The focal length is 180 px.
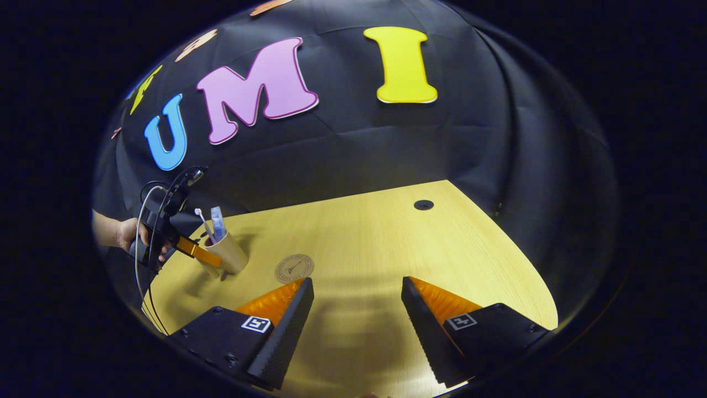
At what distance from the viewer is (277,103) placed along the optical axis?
362 millimetres

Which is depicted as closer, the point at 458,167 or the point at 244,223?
the point at 458,167

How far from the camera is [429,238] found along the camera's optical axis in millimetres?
323

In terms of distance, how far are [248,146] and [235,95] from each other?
190 mm

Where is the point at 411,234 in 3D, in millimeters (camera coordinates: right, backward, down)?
(117, -349, 71)

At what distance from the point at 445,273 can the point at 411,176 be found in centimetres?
36.3

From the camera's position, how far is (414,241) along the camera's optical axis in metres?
0.328

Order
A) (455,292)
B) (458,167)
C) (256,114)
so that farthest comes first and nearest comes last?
(458,167) > (256,114) > (455,292)

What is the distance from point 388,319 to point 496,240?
10.26 inches

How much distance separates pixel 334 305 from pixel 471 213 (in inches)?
14.26

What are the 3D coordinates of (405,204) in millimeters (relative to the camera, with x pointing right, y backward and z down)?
(134, -458, 2)

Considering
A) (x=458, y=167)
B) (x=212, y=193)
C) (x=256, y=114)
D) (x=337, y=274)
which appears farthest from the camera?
(x=212, y=193)

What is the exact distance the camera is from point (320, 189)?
0.555m

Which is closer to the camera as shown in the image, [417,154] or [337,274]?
[337,274]

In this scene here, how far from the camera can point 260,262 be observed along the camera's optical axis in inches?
13.77

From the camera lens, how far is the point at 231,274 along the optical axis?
31.8 cm

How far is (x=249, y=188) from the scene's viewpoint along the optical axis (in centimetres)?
53.6

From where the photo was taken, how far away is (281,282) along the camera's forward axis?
288 mm

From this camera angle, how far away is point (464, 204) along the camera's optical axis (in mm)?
391

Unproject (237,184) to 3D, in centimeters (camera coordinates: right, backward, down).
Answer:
(-40.9, -52.0, -7.8)

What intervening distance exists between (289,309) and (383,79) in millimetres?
511

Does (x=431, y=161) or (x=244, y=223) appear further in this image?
(x=244, y=223)

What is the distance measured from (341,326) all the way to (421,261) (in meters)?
0.177
